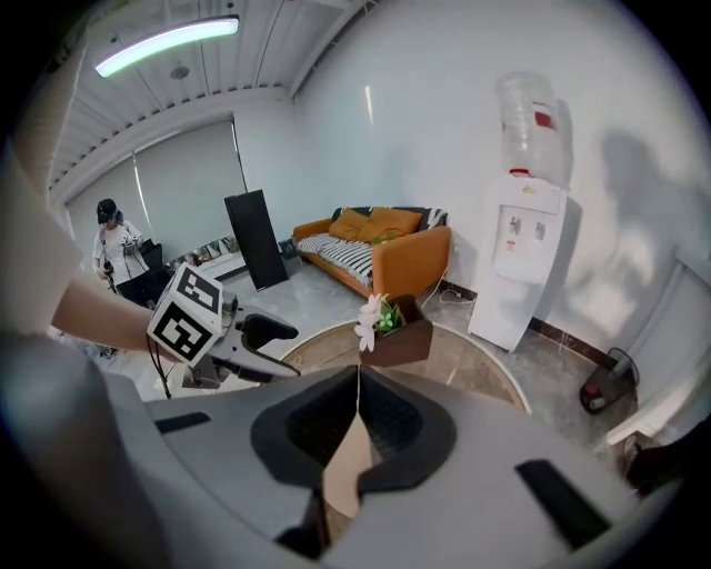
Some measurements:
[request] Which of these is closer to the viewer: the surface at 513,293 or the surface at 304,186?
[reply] the surface at 513,293
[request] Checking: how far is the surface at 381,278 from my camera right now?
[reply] 88.4 cm
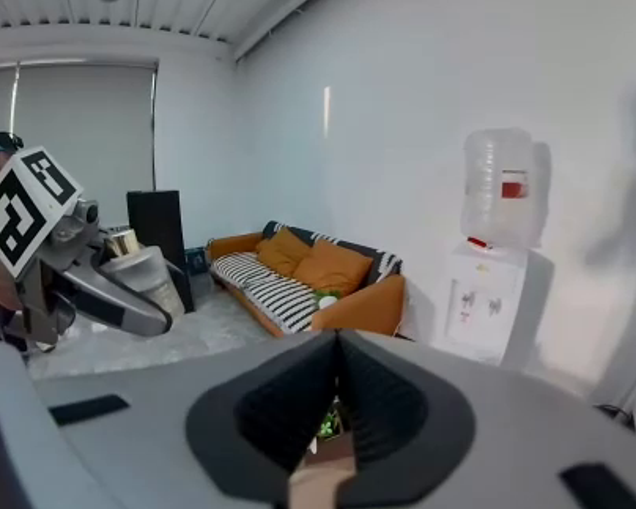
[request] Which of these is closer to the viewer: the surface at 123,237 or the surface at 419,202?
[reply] the surface at 123,237
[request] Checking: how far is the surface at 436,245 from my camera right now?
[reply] 125.2 cm
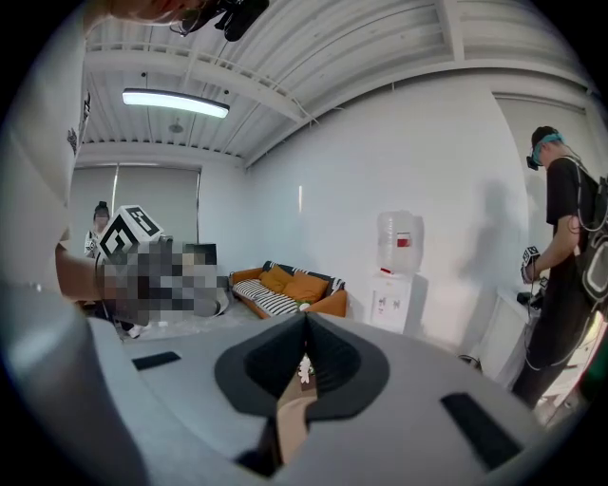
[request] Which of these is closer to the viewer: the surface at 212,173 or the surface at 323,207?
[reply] the surface at 323,207
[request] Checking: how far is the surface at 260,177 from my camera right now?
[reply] 280.1 cm
